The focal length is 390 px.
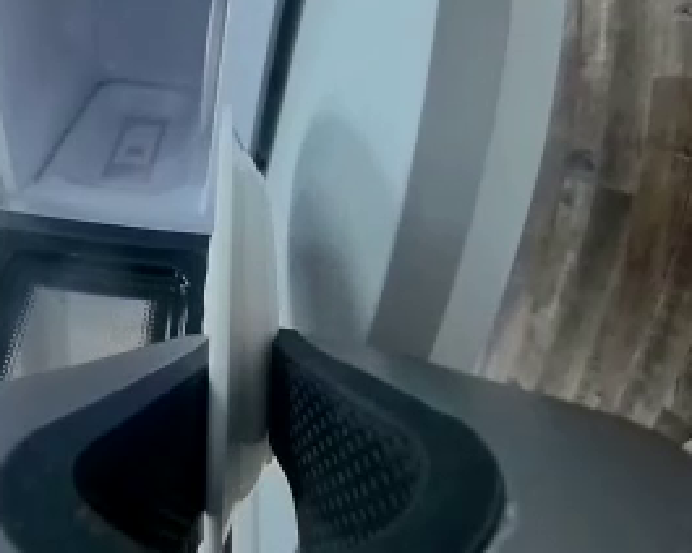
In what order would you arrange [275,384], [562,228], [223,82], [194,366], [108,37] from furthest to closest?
1. [562,228]
2. [108,37]
3. [223,82]
4. [275,384]
5. [194,366]

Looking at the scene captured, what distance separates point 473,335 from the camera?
16.1 centimetres

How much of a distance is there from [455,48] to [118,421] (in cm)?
11.3

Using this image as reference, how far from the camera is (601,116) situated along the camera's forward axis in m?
0.783

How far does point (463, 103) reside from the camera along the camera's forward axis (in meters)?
0.100

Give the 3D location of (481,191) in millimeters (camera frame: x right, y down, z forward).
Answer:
(43, -24, 122)

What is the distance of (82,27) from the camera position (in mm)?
335

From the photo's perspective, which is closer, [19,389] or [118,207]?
[19,389]

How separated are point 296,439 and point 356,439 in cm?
2.6

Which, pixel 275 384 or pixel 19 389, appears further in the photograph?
pixel 275 384

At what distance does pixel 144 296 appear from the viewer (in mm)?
307

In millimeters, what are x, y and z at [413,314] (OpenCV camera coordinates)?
(21, 12, 129)

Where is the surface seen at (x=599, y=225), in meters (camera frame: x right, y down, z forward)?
(0.549, -0.079, 0.826)

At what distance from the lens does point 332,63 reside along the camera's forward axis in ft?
0.525

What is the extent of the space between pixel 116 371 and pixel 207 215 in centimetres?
27.2

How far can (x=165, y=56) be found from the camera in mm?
425

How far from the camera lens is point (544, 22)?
4.17 inches

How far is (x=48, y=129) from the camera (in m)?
0.304

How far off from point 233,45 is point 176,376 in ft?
0.731

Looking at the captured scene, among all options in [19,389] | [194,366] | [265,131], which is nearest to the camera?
[19,389]

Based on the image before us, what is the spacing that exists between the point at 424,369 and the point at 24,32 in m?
0.367

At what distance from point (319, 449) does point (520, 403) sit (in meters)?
0.047

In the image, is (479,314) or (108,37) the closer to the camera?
(479,314)
